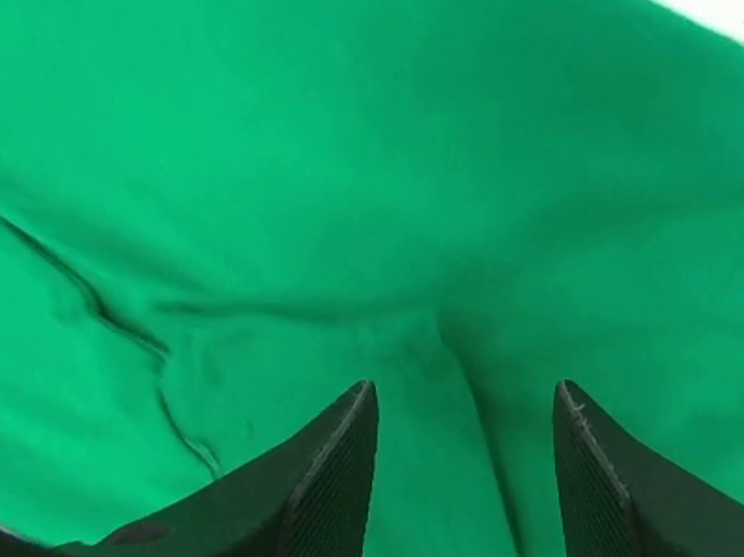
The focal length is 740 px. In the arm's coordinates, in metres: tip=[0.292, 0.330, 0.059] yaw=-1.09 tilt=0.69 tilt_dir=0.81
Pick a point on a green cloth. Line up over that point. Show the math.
Green cloth: at (247, 131)
Going straight down, the gripper lands at: (503, 347)
Offset right in the image ≈ -0.067 m
Offset up in the image ≈ 0.053 m
Image right, in the arm's axes = (cos(yaw), sin(yaw)) = (cos(-1.09), sin(-1.09)) = (0.462, -0.887)
Image up, in the arm's axes = (-sin(yaw), cos(yaw)) = (0.887, 0.462)
Move = offset right · image right + offset up · image up = -0.067 · (0.462, -0.887) + 0.053 · (0.887, 0.462) = (0.016, 0.084) m
New position = tip + move = (0.292, 0.330) + (0.016, 0.084) = (0.308, 0.414) m
Distance to move = √(0.016² + 0.084²) = 0.086 m
Lined up already (within 0.02 m)? 0.086 ≥ 0.02, so no
